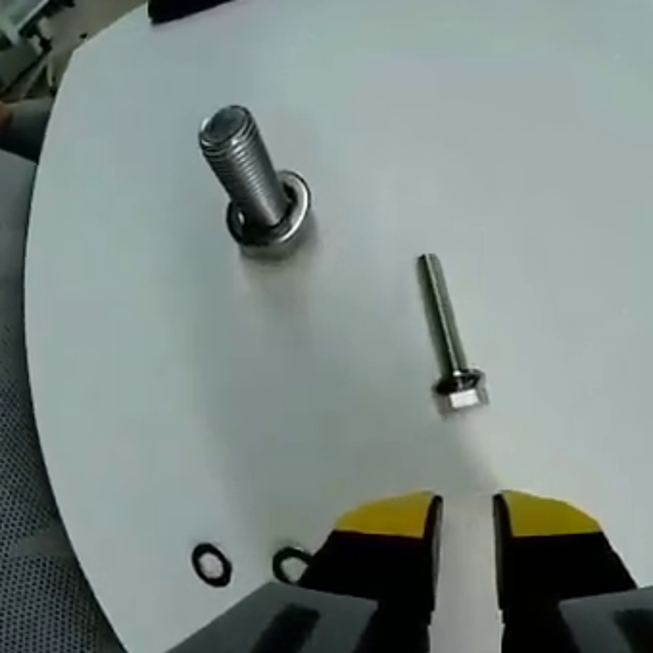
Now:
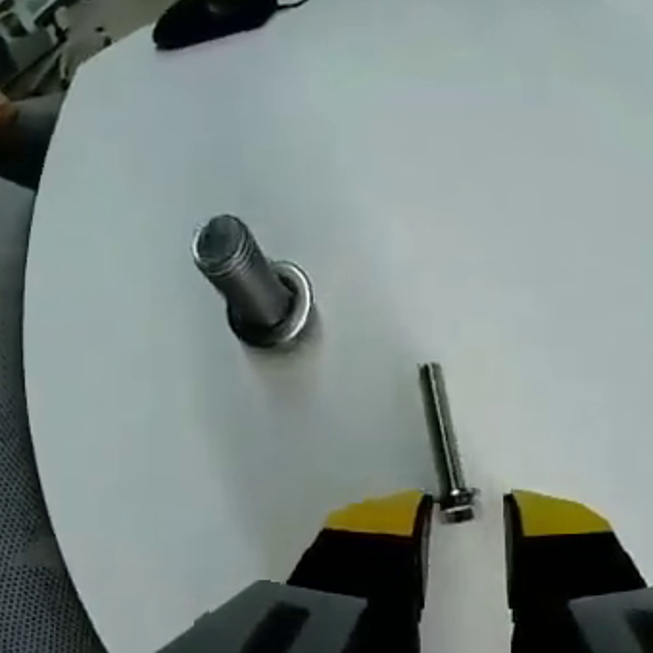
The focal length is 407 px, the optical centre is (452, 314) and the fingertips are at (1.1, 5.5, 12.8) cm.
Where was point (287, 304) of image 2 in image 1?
[286, 207]
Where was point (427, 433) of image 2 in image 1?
[426, 325]
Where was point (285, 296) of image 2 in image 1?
[285, 200]
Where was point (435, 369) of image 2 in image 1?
[432, 260]
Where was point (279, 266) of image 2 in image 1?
[283, 175]
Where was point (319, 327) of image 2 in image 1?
[317, 233]
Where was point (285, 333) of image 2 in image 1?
[283, 232]
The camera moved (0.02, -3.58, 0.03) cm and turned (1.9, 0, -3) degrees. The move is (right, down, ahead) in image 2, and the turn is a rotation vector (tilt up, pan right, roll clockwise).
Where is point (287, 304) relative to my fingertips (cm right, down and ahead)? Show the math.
In image 1: (286, 207)
Lens distortion: too large to triangulate
Estimated depth ≈ 14.3 cm
Right of the camera ≈ -6.2 cm
Down from the camera ≈ -0.4 cm
From the fingertips = (right, down, depth) − fingertips = (-6.2, -0.4, 14.3) − (1.1, 5.5, 12.8) = (-7.3, -5.9, 1.5) cm
Between the fingers? no
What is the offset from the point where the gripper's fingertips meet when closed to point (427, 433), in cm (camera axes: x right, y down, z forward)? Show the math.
In image 1: (426, 325)
Lens distortion: small
With the camera's turn undone = (426, 325) rotated by (-1.9, 0, 3) degrees = (425, 337)
Disparity in y = 337 − 433 = -96 px
Pixels from centre = 337 − 314 = 23 px
Depth = (focal length × move down − pixels from centre × move ahead) / disparity = (407 × (-3.58) − 23 × 0.03) / (-96) = (-1457.06 − 0.69) / (-96) = -1457.75 / (-96) = 15.2 cm
Right of the camera ≈ -1.0 cm
Down from the camera ≈ 4.6 cm
From the fingertips = (right, down, depth) − fingertips = (-1.0, 4.6, 15.2) − (1.1, 5.5, 12.8) = (-2.1, -0.9, 2.4) cm
Between the fingers? no
